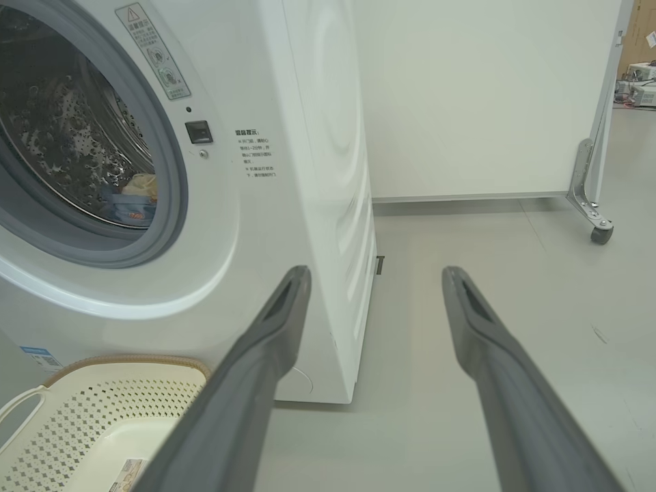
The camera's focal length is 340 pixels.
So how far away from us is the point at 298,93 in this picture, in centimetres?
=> 33.4 cm
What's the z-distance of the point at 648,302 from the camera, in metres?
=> 0.639 m
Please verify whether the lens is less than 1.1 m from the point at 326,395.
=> Yes
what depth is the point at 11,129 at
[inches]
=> 20.6 in
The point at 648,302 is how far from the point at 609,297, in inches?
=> 3.0 in
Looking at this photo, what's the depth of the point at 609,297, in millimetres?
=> 672 mm
